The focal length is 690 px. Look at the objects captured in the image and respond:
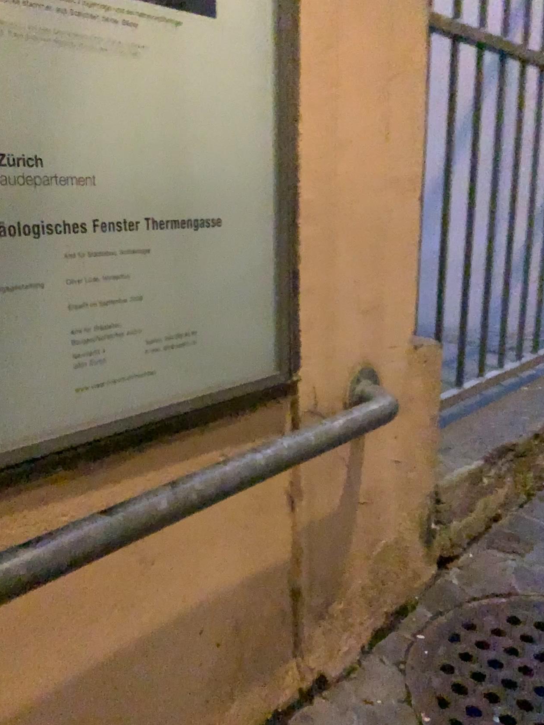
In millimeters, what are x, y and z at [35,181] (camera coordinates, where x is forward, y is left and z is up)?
(646, 220, 168)

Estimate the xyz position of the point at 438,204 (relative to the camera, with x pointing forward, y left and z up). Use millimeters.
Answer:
(2667, -639, 605)

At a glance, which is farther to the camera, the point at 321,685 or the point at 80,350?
the point at 321,685

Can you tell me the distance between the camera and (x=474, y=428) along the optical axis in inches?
67.7

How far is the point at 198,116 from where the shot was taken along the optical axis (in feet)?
2.54

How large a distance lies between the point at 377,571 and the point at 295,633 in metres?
0.22

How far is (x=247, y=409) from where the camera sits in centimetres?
93

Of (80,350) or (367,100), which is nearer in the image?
(80,350)

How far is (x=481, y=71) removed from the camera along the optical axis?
2428 millimetres

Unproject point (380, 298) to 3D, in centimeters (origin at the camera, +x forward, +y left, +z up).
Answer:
(112, -18, 10)

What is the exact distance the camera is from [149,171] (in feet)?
2.41

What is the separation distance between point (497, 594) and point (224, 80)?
111 cm

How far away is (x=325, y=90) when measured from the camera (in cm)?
94

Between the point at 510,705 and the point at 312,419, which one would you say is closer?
the point at 312,419

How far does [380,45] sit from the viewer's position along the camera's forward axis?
40.1 inches

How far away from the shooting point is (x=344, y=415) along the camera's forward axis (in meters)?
0.98

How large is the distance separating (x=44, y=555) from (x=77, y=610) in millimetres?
171

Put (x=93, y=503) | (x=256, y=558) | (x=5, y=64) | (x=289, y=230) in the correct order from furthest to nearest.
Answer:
(x=256, y=558), (x=289, y=230), (x=93, y=503), (x=5, y=64)

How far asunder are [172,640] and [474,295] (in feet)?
6.59

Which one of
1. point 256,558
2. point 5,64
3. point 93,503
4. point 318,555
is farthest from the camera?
point 318,555

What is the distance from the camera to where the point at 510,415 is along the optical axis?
182 centimetres

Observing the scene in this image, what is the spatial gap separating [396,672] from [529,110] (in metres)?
1.86

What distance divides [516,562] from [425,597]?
25cm
